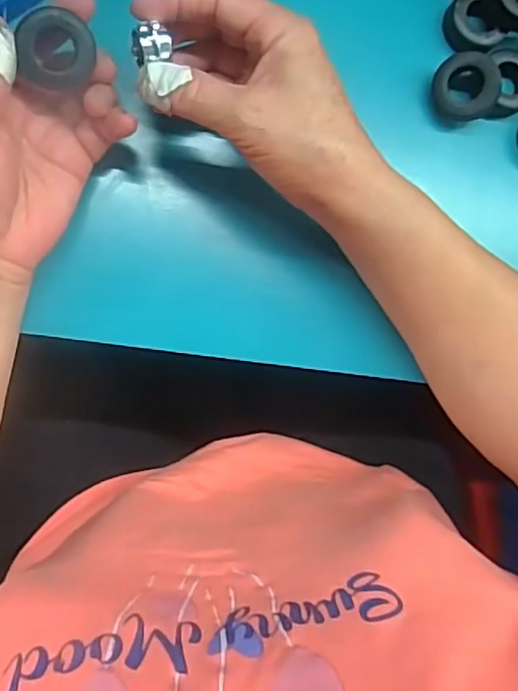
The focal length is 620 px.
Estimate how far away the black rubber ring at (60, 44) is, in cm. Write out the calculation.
Opposite edges: (55, 5), (55, 92)
Actual size ≈ 4.2 cm
Size in pixels = 92 − 5 = 87 px
Depth = focal length × actual size ÷ size in pixels = 620 × 4.2 ÷ 87 = 29.9 cm
